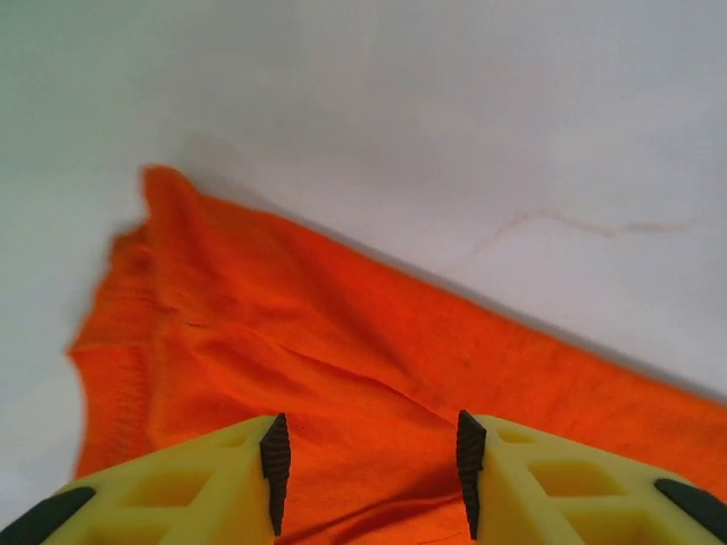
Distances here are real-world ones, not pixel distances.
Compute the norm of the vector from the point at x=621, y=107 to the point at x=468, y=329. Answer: 10.9 centimeters
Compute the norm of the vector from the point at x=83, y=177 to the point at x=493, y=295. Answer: 16.4 centimeters
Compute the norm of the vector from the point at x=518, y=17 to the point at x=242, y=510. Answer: 18.9 centimeters
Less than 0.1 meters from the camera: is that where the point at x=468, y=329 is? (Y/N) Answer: N
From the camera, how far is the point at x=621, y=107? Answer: 17.7 centimeters
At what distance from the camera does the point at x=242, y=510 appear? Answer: 6.5 centimeters
